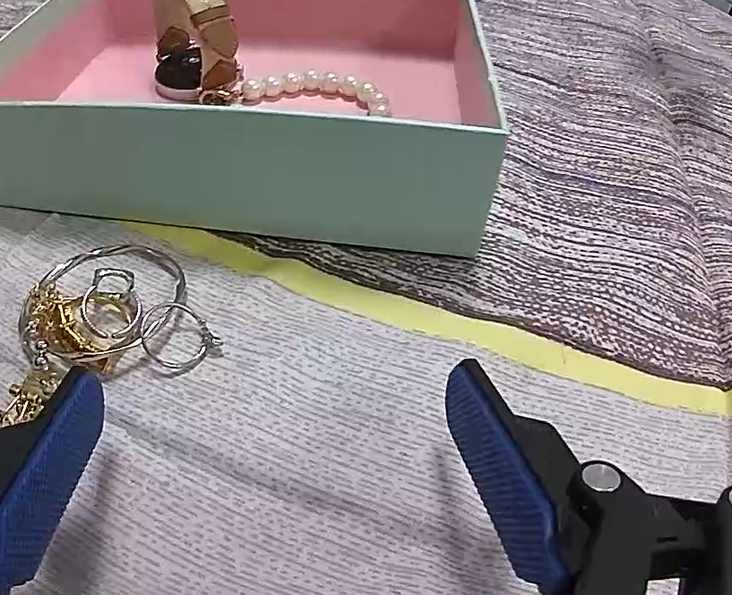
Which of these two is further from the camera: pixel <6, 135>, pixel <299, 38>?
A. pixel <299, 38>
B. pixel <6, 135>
A
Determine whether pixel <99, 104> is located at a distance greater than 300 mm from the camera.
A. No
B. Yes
A
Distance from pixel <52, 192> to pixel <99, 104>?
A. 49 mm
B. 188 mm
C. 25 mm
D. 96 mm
A
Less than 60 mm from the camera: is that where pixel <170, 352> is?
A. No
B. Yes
A
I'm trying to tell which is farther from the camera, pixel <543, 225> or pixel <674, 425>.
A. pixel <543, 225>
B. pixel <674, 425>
A
